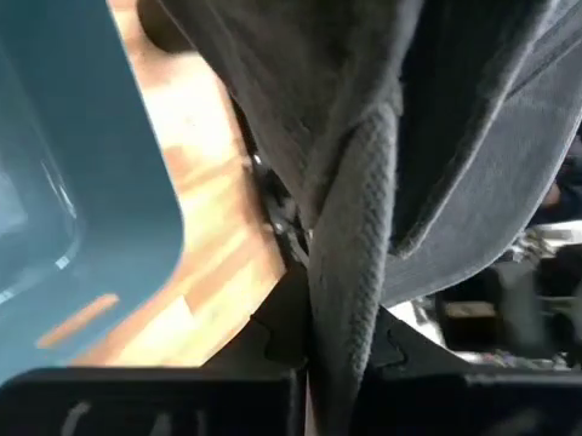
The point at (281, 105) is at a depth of 76 mm.
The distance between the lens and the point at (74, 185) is 341 mm.
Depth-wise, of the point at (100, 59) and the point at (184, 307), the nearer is the point at (100, 59).
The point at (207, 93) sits 500 mm from the camera.
